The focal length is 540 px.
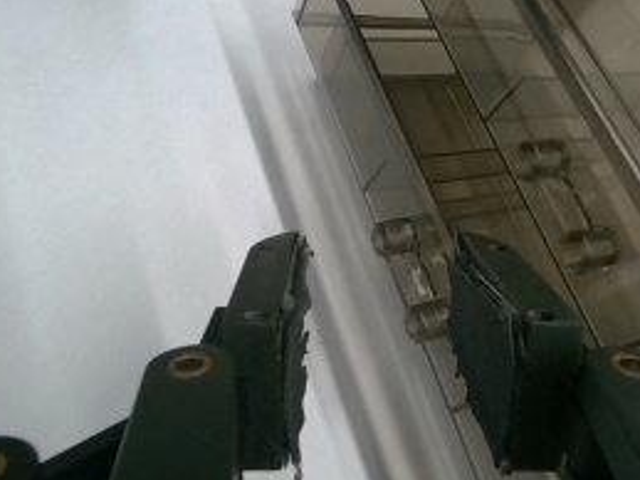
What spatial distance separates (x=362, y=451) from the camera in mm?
176

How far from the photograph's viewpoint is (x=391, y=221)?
14.9 cm

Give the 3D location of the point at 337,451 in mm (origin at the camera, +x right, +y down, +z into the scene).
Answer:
(6, 69, 173)

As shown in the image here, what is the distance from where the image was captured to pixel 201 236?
19.4 centimetres

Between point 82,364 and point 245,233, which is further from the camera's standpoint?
point 245,233

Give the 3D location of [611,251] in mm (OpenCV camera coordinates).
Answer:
(67, 3, 122)

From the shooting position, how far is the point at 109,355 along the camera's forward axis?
0.548ft

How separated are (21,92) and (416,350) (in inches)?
6.83

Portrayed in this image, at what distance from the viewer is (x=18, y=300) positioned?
16.7cm

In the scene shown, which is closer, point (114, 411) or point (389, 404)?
point (114, 411)

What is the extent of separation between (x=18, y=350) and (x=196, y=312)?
0.05 metres

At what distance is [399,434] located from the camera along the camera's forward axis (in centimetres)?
18.2

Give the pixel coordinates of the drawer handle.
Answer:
(411,275)

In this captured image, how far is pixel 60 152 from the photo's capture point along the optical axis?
0.634 feet

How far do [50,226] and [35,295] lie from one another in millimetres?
25

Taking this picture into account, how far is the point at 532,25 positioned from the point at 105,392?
157mm

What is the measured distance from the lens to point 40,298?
16.9 cm

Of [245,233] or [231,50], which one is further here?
[231,50]
